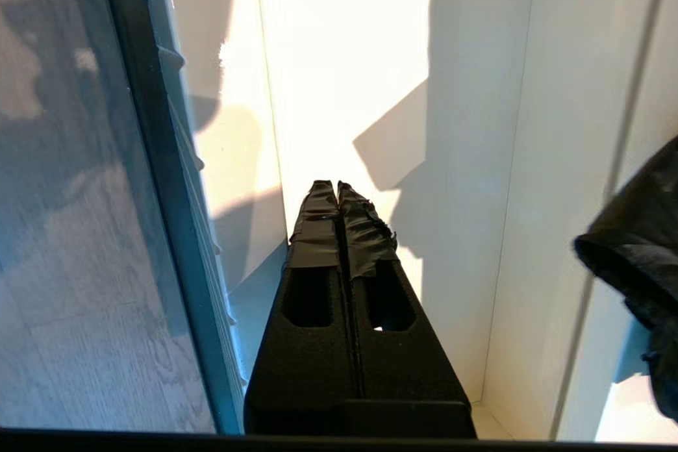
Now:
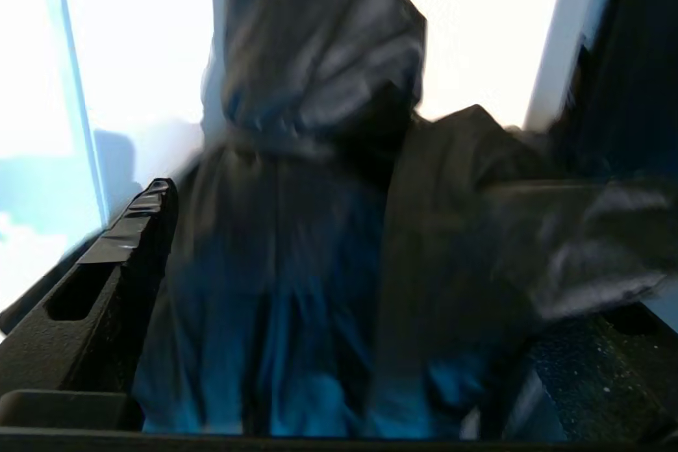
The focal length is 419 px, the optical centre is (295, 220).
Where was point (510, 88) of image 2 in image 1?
out of view
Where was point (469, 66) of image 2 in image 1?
out of view
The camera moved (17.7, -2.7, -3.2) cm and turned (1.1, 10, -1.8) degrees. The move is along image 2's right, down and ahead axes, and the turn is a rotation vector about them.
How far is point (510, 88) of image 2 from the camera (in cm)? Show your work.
In image 1: out of view, so can't triangulate
Depth by eye ≈ 24.7 cm
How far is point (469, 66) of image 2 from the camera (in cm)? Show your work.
In image 1: out of view, so can't triangulate
Depth by eye ≈ 23.1 cm
